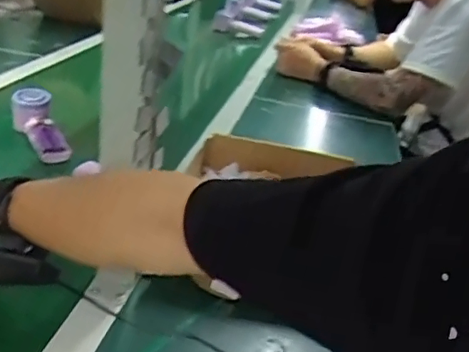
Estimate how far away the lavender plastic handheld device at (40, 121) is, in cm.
83.6
